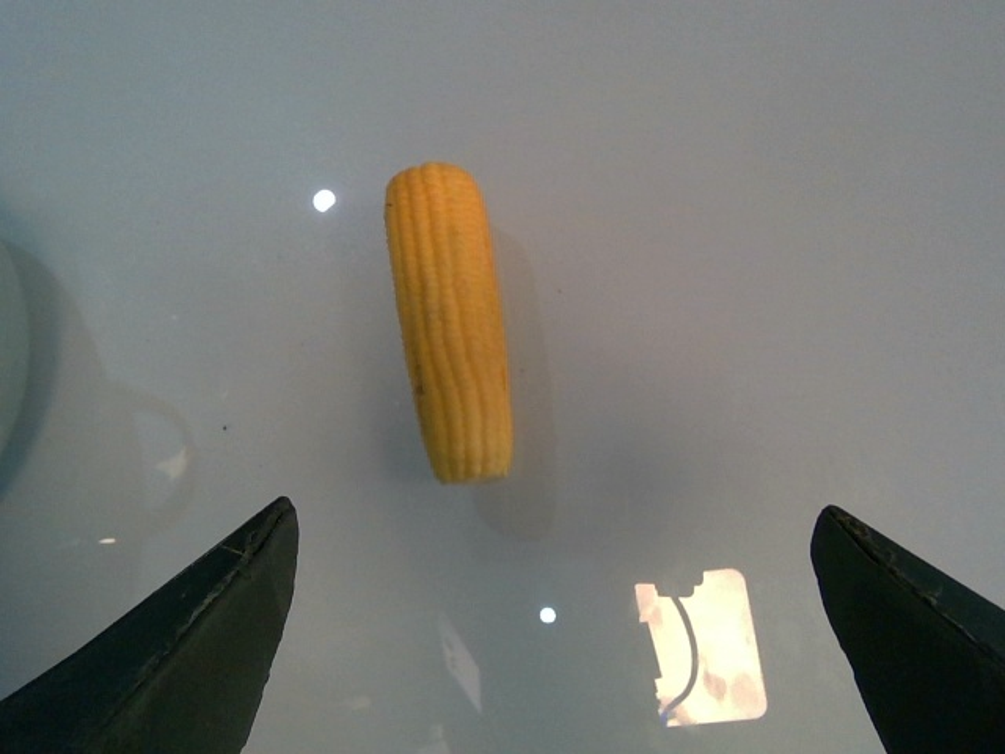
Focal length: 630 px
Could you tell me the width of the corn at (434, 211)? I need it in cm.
Approximately 4.5 cm
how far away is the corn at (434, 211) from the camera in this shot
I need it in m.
Approximately 0.284 m
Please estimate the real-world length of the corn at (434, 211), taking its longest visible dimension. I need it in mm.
Approximately 147 mm
